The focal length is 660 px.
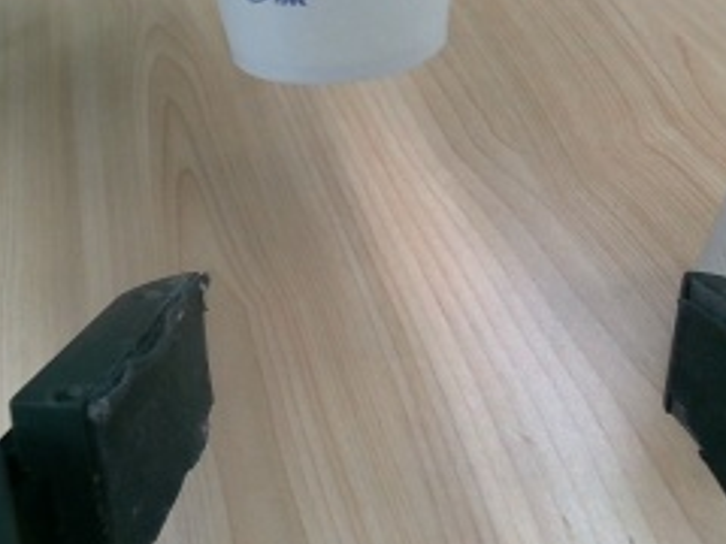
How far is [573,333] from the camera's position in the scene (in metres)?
0.213

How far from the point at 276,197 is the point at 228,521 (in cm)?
12.7

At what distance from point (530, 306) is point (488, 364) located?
1.04 inches

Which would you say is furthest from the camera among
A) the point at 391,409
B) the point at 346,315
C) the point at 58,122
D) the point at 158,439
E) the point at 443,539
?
the point at 58,122

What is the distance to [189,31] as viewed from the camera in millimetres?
347

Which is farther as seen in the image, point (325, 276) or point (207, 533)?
point (325, 276)

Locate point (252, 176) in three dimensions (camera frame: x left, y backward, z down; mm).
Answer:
(46, -277, -40)

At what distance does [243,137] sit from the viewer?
29.2 cm

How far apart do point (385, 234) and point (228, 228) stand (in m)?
0.063

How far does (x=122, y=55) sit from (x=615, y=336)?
0.912 ft

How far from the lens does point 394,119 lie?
285 mm

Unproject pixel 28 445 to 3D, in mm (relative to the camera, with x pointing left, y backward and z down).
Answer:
(34, -67, 17)

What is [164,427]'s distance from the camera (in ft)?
0.266

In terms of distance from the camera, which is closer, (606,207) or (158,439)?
(158,439)

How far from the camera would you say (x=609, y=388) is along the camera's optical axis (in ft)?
0.657

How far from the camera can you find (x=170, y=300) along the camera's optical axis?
0.294ft

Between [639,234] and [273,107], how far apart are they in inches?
6.59

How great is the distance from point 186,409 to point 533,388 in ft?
0.460

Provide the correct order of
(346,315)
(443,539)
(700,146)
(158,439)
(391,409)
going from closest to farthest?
(158,439) → (443,539) → (391,409) → (346,315) → (700,146)

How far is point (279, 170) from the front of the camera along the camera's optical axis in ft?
0.909

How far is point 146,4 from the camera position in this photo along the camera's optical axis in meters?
0.369

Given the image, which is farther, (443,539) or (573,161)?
(573,161)

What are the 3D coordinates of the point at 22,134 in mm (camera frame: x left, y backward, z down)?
(161, -317, -65)
